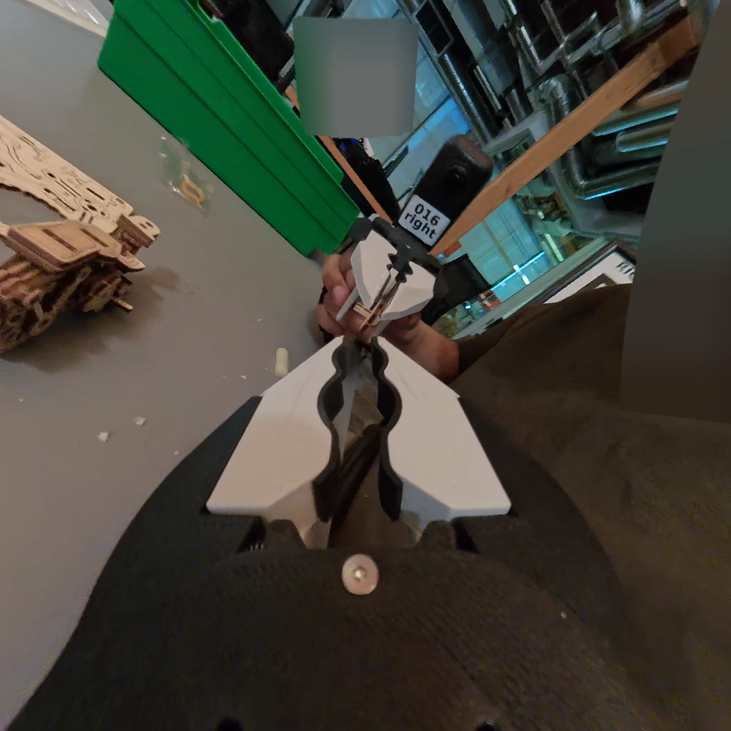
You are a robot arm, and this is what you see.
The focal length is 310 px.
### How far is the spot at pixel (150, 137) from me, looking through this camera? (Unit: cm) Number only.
29.5

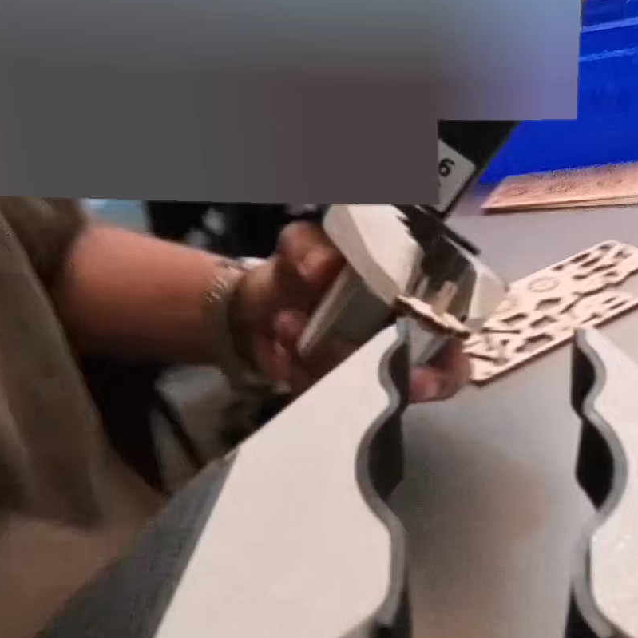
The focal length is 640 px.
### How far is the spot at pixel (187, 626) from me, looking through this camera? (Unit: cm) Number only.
7.3

